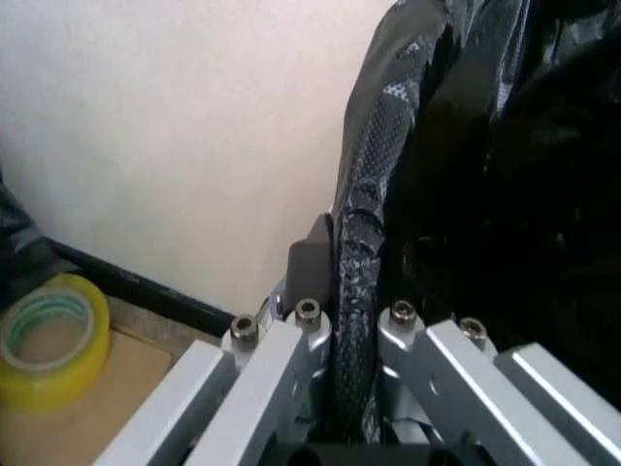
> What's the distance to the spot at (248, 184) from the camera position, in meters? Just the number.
0.419
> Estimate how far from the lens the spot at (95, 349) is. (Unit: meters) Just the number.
0.386
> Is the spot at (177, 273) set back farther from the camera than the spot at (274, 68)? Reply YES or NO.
YES.
